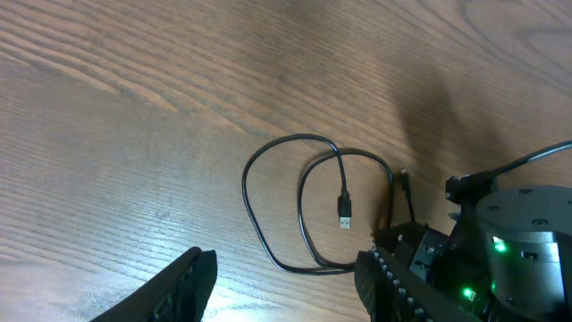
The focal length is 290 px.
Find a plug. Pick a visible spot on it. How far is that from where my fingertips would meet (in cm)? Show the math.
Where the fingertips would meet: at (285, 264), depth ≈ 9.5 cm
Plug: at (344, 201), depth ≈ 34.5 cm
Forward = object depth - fingertip depth = 34.5 - 9.5 = 25.0 cm
Right of the fingertips ≈ 6.8 cm
Down from the fingertips ≈ 1.4 cm
Distance = √(forward² + right² + down²) = √(25.0² + 6.8² + 1.4²) = 25.9 cm
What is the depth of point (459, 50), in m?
0.380
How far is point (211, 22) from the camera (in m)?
0.310
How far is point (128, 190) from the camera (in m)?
0.296
